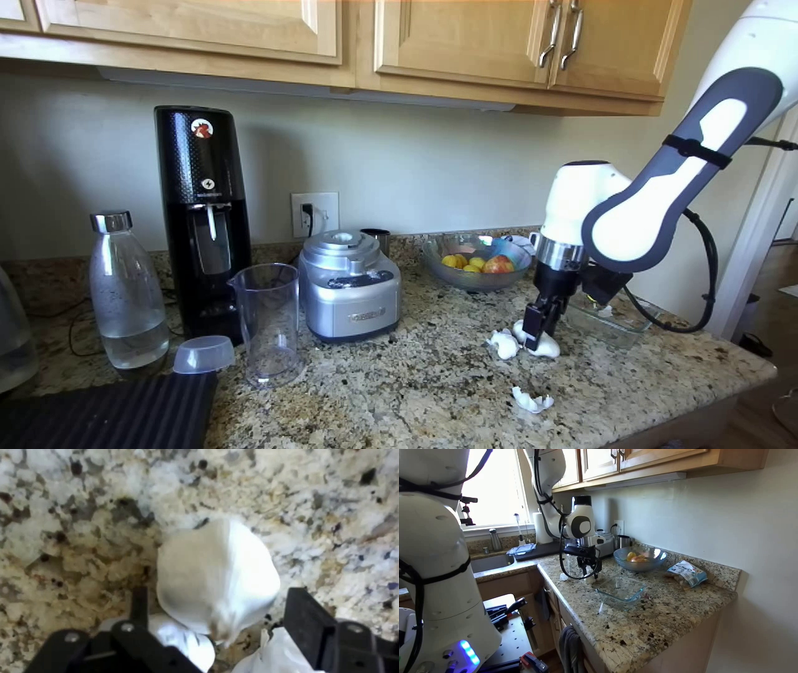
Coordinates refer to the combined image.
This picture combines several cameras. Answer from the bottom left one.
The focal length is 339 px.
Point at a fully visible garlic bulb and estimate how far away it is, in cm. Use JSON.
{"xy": [218, 571], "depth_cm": 14.9}
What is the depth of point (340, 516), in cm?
17.8
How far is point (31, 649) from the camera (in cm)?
21.0
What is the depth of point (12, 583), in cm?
19.3
